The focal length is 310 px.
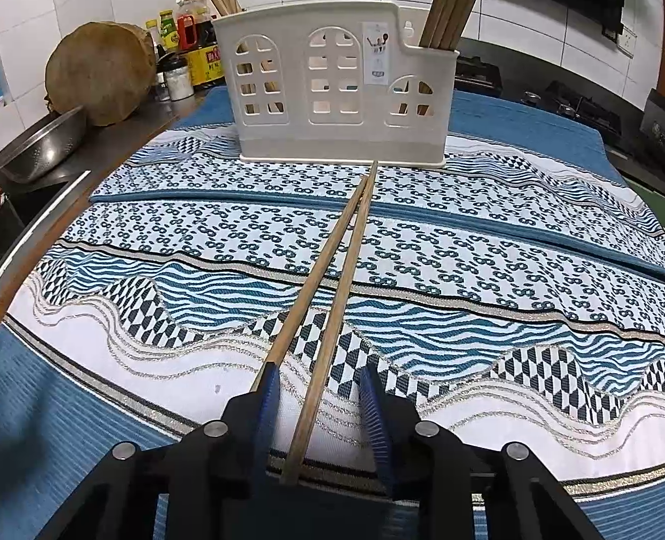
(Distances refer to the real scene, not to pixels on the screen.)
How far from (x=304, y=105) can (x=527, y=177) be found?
21.0 cm

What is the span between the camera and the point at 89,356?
14.1 centimetres

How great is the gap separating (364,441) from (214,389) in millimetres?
74

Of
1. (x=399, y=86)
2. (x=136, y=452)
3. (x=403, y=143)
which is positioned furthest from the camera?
(x=403, y=143)

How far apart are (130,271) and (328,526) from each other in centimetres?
20.3

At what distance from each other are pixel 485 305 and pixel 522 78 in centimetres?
108.2

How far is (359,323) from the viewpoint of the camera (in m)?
0.155

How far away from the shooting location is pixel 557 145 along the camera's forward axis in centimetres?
31.4

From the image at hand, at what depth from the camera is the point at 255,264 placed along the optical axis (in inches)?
7.23

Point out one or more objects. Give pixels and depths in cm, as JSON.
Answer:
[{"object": "cream perforated plastic utensil holder", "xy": [333, 87], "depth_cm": 21.2}, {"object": "blue patterned woven cloth", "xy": [494, 274], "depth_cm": 17.4}]

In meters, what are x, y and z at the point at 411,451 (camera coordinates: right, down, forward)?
(0.021, 0.047, 0.069)

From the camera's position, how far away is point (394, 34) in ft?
0.566

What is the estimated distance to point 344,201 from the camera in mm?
221

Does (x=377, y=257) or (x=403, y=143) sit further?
(x=403, y=143)

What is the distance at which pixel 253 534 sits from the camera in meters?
0.087

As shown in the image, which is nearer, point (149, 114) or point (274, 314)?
point (274, 314)

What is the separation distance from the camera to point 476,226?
202mm

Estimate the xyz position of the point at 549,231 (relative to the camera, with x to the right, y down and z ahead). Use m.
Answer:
(0.165, -0.033, 0.194)
